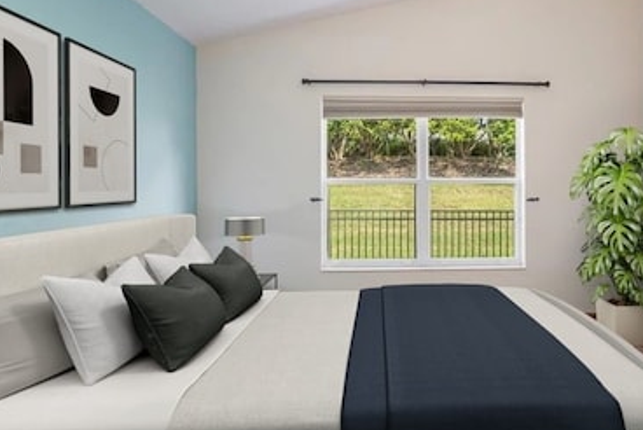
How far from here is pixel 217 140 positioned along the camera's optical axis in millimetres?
4490

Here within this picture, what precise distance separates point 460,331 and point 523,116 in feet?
8.88

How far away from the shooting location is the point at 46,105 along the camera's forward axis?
2553mm

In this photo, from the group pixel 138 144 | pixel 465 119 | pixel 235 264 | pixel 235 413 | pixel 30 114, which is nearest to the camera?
pixel 235 413

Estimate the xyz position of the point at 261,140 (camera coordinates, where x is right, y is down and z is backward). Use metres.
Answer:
(-0.47, -0.62, -4.45)

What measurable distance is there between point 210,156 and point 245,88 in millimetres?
631

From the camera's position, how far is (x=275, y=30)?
14.4ft

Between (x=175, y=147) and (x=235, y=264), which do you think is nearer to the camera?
(x=235, y=264)

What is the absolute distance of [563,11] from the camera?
4.11 meters

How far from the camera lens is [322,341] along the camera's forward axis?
7.14 feet

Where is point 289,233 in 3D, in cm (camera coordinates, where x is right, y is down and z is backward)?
(-24, 14, -449)

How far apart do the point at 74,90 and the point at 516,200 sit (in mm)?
3330

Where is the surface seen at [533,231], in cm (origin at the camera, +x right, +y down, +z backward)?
(179, 14, -424)

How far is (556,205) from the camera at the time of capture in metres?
4.20

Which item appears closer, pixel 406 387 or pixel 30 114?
pixel 406 387

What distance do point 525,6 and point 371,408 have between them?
3812 millimetres

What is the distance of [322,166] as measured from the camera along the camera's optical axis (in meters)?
4.45

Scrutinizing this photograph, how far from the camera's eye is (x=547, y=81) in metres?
4.14

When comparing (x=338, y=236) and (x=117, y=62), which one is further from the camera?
(x=338, y=236)

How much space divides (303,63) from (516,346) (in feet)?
10.3

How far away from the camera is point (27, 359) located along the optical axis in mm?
1850

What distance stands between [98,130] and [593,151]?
325cm

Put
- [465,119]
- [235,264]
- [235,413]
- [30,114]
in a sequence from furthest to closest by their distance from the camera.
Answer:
[465,119] → [235,264] → [30,114] → [235,413]
